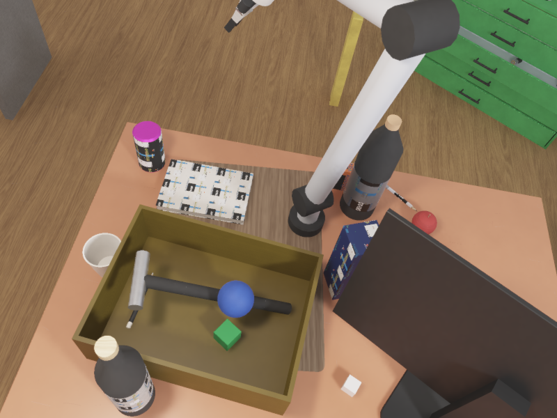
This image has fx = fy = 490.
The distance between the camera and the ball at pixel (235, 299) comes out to 0.904 metres.
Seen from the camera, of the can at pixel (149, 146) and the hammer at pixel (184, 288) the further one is the can.
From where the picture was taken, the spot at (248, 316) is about 1.035 metres away.
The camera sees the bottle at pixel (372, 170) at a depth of 1.042 metres.
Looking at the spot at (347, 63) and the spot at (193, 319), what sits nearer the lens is the spot at (193, 319).
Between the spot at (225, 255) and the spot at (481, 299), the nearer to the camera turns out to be the spot at (481, 299).
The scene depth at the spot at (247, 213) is 1.180 metres.
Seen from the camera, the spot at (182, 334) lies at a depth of 0.998 metres.
